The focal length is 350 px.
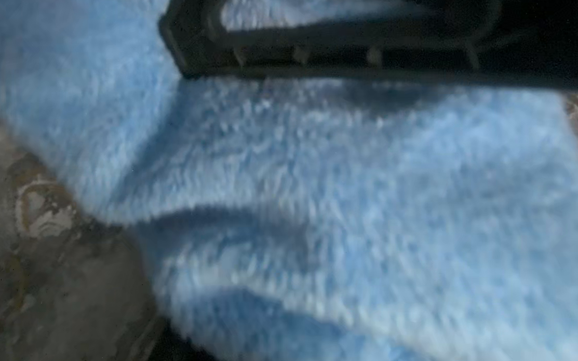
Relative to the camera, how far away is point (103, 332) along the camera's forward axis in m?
0.100

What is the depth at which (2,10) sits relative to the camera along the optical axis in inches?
2.84

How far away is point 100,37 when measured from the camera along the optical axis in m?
0.074

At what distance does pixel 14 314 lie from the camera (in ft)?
0.310

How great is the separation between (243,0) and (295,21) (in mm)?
14

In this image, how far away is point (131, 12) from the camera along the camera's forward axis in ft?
0.249

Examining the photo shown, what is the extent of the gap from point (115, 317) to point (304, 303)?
0.204ft

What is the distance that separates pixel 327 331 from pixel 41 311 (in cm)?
8.1

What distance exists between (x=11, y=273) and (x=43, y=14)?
0.069 meters

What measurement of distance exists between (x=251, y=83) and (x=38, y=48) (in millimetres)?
51

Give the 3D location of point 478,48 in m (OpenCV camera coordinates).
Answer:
(0.031, -0.021, 0.059)

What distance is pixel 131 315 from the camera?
103mm

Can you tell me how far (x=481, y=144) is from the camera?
2.86 inches

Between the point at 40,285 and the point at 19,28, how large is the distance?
0.067 metres

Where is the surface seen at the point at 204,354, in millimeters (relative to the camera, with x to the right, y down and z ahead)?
(-20, 37, 82)

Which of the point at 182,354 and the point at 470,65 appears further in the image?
the point at 182,354

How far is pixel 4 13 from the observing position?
72mm

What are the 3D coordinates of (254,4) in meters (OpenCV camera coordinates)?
(-0.009, -0.041, 0.083)

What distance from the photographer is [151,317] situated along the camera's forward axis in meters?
0.104
